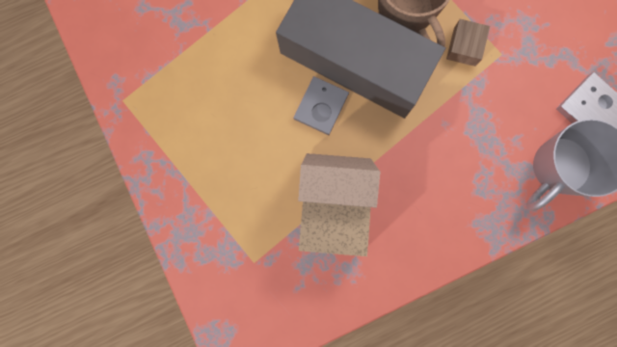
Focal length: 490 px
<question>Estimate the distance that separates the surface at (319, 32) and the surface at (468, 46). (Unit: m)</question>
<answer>0.196</answer>
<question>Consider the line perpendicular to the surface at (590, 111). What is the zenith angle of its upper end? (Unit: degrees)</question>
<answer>0</answer>
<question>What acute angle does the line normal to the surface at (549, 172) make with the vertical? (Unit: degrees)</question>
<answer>84</answer>
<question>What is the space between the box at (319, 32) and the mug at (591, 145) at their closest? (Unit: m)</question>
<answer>0.162</answer>
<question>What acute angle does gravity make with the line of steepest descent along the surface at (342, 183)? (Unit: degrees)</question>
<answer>75</answer>
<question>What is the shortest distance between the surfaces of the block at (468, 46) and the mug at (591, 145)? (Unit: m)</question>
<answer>0.130</answer>
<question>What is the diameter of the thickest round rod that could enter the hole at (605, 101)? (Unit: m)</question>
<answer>0.019</answer>
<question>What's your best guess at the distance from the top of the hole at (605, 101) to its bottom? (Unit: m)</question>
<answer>0.014</answer>
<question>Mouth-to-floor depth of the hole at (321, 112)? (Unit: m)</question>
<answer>0.008</answer>
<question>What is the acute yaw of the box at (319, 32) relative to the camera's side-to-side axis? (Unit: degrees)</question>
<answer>29</answer>
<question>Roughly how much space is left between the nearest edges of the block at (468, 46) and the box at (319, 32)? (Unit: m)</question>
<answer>0.022</answer>
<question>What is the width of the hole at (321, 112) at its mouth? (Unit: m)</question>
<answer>0.026</answer>
